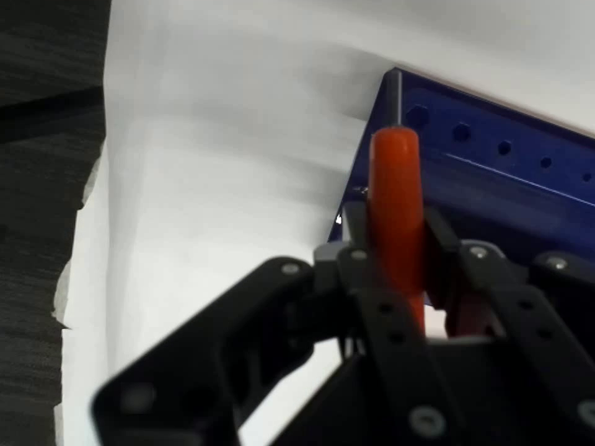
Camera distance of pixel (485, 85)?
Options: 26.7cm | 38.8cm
26.7cm
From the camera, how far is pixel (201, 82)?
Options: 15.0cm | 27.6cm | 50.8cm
27.6cm
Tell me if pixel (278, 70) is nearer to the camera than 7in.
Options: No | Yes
No
